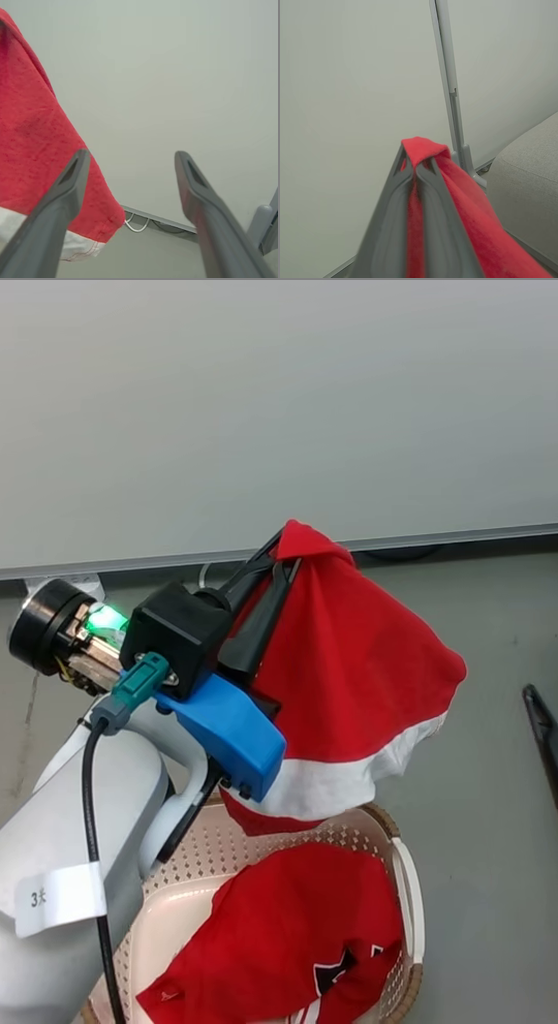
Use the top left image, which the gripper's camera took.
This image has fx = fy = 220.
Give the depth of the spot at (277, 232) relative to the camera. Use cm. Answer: about 66.2 cm
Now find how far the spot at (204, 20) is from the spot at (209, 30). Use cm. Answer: about 2.8 cm
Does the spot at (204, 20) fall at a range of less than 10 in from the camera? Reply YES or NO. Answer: NO
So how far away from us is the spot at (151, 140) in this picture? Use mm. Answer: about 685 mm
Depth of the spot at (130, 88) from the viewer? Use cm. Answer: about 65.1 cm
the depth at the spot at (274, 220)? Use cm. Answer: about 67.1 cm
